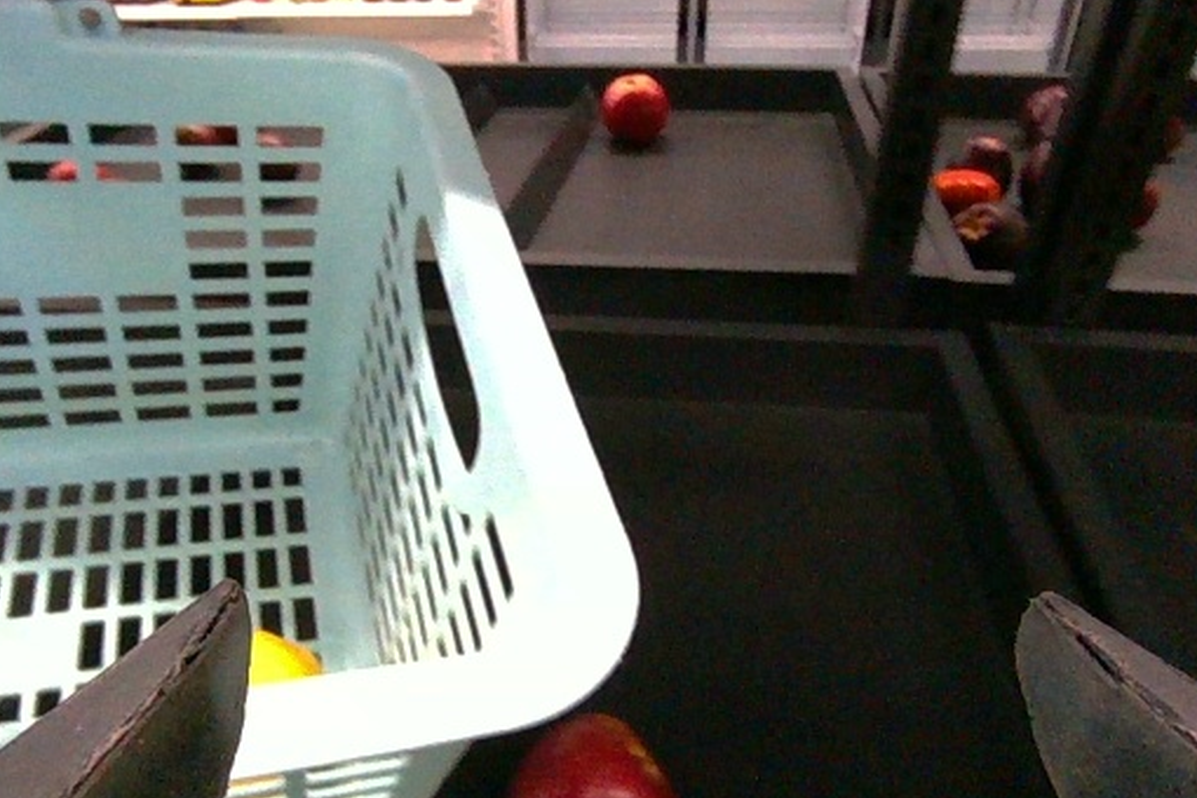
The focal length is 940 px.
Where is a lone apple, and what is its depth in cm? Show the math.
Pixel: (632, 106)
Endpoints: (634, 73), (634, 151)
Apparent size = 151 - 73 = 78 px
Actual size: about 10.3 cm
Distance from the camera = focal length * actual size / apparent size = 940 * 10.3 / 78 = 124.1 cm
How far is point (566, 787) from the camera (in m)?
0.414
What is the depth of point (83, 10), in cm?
33.1
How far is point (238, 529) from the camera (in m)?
0.434
